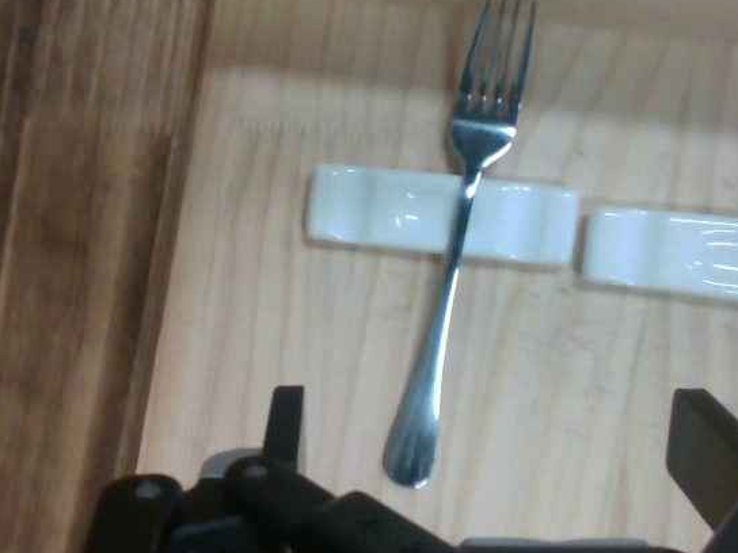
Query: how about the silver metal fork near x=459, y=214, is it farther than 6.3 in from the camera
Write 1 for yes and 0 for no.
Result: 1
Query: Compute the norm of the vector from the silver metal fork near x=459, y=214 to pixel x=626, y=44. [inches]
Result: Estimated: 4.1 in.
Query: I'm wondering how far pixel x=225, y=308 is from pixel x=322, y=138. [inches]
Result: Close to 3.5 in.
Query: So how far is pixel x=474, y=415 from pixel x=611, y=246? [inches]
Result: The distance is about 3.7 in.
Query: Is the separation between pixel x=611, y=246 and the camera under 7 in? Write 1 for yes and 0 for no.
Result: 0
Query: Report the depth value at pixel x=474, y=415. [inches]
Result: It's about 14.3 in away.
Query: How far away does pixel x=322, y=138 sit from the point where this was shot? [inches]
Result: About 14.5 in from the camera.
